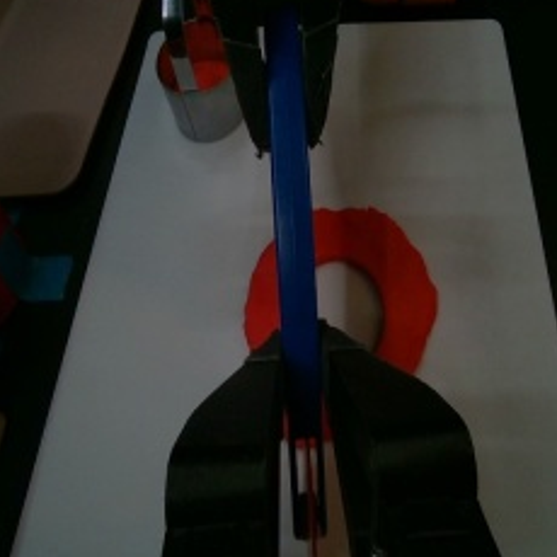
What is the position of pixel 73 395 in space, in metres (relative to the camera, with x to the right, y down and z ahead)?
(-0.115, 0.049, 0.216)

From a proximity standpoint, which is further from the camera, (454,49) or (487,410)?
(454,49)

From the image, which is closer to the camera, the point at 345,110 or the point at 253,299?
the point at 253,299

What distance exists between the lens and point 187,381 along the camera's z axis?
21.0cm

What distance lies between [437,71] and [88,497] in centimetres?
29.1

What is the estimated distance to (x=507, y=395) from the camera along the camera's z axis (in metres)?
0.185

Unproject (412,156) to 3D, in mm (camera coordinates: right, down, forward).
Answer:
(86, -59, 239)

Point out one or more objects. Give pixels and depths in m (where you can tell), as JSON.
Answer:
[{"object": "handle", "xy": [286, 194]}, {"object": "metal cup", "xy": [197, 90], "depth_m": 0.234}, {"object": "dough ring", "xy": [369, 299]}]

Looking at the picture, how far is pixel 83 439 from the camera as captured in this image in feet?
0.679

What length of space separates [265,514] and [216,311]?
0.156 m

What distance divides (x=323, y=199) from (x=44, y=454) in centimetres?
19.0

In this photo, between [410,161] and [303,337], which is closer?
[303,337]

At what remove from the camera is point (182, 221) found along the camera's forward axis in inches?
9.66

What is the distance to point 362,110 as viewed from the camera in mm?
257

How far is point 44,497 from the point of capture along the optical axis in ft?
0.654

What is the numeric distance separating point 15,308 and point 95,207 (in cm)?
6.7

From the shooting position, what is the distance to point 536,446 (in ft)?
0.578

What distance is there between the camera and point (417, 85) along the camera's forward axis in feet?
0.846
